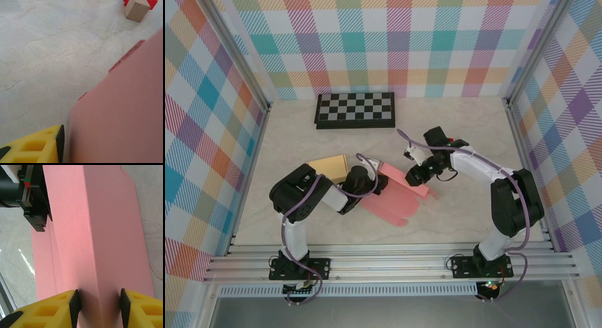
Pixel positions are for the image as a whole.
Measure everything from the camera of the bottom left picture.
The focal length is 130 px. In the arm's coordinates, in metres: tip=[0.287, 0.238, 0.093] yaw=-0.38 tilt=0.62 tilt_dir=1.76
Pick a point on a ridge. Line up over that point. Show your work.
Ridge: at (92, 233)
Going straight down, the gripper lands at: (100, 297)
Error right in the image ≈ 0.001 m
Error up in the image ≈ 0.043 m
Image right, in the arm's axes = (cos(yaw), sin(yaw)) = (cos(-0.38), sin(-0.38)) = (0.929, -0.371)
Image up, in the arm's axes = (-sin(yaw), cos(yaw)) = (0.371, 0.929)
Move = error right × image right + error up × image up = 0.001 × (0.929, -0.371) + 0.043 × (0.371, 0.929) = (0.017, 0.040) m
Target = tip + move = (0.287, 0.238) + (0.017, 0.040) = (0.304, 0.278) m
Distance to move = √(0.017² + 0.040²) = 0.043 m
Lined up before the move (within 0.02 m)? 0.043 ≥ 0.02, so no
